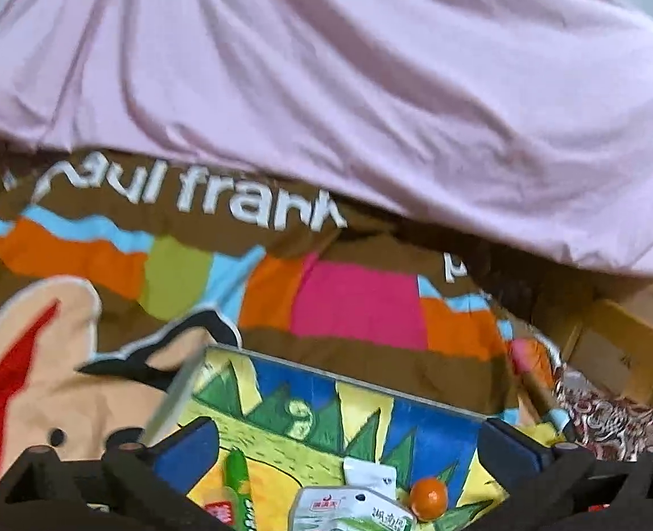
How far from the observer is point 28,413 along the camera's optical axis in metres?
0.229

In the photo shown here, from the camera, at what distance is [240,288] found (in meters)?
0.398

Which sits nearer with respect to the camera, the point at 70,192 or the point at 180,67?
the point at 70,192

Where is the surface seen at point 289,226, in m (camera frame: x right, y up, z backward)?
(-0.041, 0.043, -0.461)

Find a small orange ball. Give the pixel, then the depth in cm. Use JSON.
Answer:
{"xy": [429, 495], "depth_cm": 26.9}

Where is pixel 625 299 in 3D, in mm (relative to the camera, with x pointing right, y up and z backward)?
(462, -38, -534)

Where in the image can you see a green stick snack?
(239, 485)

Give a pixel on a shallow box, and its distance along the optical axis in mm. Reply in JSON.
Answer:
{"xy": [345, 385], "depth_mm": 357}

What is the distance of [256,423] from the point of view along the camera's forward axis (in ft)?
1.070

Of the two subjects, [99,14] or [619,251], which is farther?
[99,14]

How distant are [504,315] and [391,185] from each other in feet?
0.790

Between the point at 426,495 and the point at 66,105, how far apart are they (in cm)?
73.0

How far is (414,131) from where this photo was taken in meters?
0.533

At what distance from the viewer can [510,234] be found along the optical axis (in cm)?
53.4

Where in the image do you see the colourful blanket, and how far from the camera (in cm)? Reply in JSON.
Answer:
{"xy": [363, 300], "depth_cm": 43.5}

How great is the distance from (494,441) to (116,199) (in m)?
0.440

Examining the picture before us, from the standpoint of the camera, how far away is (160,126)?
51.7cm

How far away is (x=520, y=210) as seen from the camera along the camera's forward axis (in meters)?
0.532

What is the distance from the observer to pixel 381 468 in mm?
309

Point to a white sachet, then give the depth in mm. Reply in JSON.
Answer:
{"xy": [370, 475], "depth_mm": 298}

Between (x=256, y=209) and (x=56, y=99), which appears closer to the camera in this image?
(x=256, y=209)

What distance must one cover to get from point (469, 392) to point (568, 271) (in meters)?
0.385
